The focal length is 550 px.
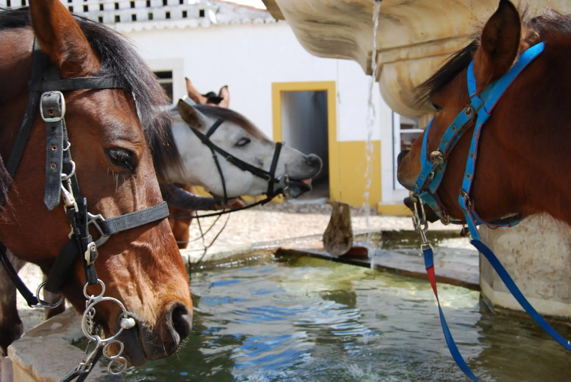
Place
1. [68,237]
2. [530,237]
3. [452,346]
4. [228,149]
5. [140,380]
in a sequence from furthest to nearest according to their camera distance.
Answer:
1. [228,149]
2. [530,237]
3. [140,380]
4. [452,346]
5. [68,237]

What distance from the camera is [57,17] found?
1.48m

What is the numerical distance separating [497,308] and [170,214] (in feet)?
9.39

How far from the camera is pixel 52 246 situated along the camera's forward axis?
1.58m

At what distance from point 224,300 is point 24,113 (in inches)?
105

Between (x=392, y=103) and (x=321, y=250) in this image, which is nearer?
(x=392, y=103)

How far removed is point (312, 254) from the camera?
5.42 metres

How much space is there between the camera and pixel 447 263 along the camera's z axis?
5051 millimetres

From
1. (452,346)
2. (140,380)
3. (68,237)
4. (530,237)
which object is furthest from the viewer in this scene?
(530,237)

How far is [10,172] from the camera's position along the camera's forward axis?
5.05ft

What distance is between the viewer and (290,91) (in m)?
12.9

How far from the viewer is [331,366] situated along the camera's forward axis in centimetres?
269

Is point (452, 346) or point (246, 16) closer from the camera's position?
point (452, 346)

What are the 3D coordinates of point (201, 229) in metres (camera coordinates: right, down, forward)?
(-0.75, 0.35, 4.88)

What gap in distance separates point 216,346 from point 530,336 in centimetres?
175

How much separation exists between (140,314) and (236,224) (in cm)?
739

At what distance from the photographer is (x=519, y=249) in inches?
131

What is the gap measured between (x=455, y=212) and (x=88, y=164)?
1300 mm

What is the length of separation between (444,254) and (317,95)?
12507 millimetres

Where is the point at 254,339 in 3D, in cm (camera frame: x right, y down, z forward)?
(-18, 86, 314)

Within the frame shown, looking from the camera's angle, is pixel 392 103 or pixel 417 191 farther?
pixel 392 103

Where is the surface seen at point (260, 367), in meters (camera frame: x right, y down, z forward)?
(-0.12, 0.87, 2.69)

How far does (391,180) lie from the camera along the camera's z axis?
11086mm
